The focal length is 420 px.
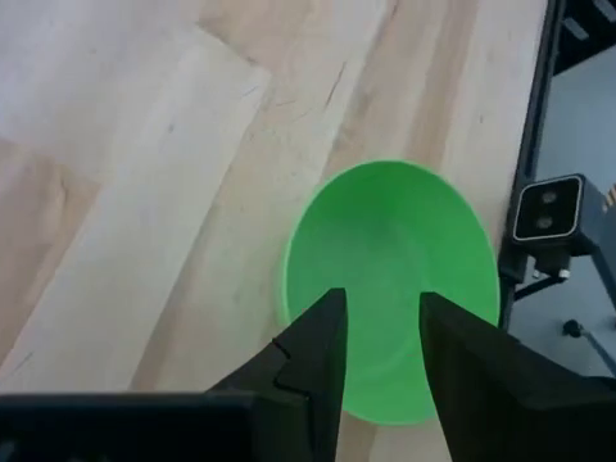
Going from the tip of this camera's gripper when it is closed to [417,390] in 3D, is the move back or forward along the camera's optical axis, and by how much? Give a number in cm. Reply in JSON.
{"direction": "forward", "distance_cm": 9.0}

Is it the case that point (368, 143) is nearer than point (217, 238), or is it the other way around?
point (217, 238)

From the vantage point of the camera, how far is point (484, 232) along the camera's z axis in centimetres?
20.6

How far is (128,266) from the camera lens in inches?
7.23

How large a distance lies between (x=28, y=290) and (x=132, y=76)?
101 millimetres

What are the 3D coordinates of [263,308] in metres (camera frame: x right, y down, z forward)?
(-0.021, 0.038, 0.204)

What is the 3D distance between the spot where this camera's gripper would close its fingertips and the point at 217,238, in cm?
11.3

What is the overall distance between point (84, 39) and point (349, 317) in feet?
0.59

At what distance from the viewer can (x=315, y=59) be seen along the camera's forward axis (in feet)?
0.79

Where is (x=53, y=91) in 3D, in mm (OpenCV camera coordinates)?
(-106, -58, 183)

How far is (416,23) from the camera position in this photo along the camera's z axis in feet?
0.91

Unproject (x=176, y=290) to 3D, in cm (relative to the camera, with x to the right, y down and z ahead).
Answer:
(-5.8, 2.7, 18.9)

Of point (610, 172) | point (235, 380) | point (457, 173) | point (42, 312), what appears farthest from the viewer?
point (610, 172)

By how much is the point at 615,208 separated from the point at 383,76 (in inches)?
70.55

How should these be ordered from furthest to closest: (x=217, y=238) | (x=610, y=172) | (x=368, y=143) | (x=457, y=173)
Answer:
1. (x=610, y=172)
2. (x=457, y=173)
3. (x=368, y=143)
4. (x=217, y=238)

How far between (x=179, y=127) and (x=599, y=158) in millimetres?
2051

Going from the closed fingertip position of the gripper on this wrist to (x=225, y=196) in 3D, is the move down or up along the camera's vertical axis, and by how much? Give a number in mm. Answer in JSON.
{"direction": "up", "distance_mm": 37}

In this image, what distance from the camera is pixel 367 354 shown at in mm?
221

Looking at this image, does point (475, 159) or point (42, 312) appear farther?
point (475, 159)

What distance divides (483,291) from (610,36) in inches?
21.35

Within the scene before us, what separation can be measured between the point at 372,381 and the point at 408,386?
1.9cm

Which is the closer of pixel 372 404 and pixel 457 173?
pixel 372 404

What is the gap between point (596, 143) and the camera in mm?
1719

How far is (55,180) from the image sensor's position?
0.18m

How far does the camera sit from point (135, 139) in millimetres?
193

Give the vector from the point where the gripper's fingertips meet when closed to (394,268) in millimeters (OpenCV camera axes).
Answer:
(30, 2, 128)

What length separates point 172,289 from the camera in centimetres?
18.9
